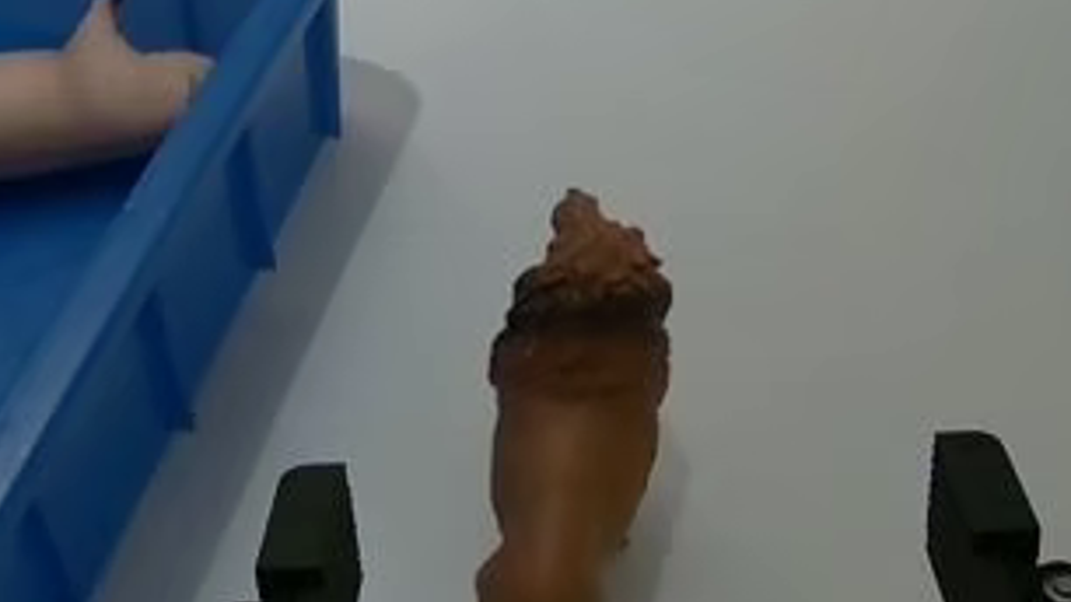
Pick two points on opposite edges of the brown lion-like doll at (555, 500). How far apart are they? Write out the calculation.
Physical size ~ 2.6 cm
Edge pixels: (491, 492), (637, 510)
Apparent size = sqrt((637 - 491)**2 + (510 - 492)**2) = 147 px
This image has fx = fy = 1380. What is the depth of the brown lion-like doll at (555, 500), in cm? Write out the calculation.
Distance from the camera = focal length * physical size / apparent size = 1380 * 2.6 / 147 = 24.4 cm
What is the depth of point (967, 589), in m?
0.157
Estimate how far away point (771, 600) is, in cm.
28.5
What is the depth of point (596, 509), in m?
0.240
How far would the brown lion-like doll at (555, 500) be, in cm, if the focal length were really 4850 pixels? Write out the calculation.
Distance from the camera = focal length * physical size / apparent size = 4850 * 2.6 / 147 = 85.8 cm
